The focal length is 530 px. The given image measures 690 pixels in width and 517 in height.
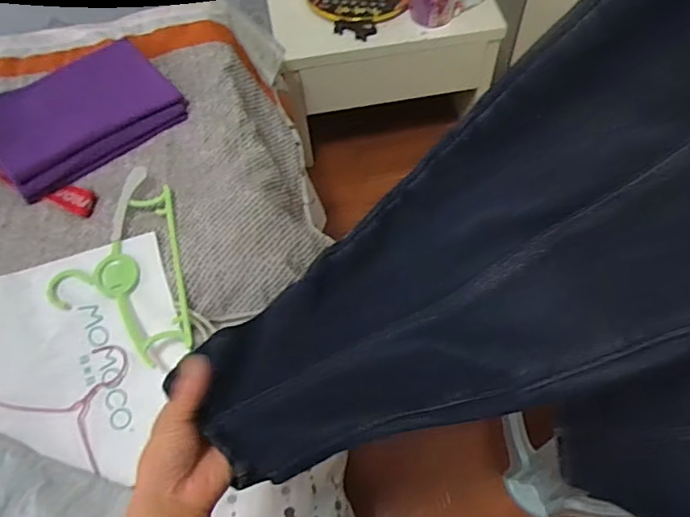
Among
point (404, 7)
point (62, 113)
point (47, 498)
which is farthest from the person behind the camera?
point (404, 7)

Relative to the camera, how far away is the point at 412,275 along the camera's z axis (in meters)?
0.43

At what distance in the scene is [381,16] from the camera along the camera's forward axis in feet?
4.51

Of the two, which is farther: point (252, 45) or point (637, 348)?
point (252, 45)

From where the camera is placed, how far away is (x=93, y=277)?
0.77 meters

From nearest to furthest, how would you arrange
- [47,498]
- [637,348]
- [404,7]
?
[637,348] < [47,498] < [404,7]

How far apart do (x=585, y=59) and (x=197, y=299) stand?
0.59 meters

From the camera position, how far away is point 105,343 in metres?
0.77

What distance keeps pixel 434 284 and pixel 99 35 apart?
979mm

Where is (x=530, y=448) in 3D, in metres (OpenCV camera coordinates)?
(0.390, 0.399, 1.079)

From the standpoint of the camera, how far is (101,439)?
0.73 metres

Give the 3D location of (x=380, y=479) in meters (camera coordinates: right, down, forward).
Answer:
(0.082, 0.508, 1.209)

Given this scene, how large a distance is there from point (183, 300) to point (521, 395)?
0.51 m

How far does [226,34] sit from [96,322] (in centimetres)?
61.5

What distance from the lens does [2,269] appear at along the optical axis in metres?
0.82

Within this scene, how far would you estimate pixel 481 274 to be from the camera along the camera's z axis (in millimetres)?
409

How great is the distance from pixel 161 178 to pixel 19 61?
46.5cm

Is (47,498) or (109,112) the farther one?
(109,112)

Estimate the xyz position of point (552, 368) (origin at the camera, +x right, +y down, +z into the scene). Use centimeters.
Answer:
(15.5, 8.2, 38.4)

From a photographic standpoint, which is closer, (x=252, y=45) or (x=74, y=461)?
(x=74, y=461)

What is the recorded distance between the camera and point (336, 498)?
73.7 cm

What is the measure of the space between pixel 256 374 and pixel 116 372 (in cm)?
41.4

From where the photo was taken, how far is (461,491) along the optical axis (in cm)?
125.3
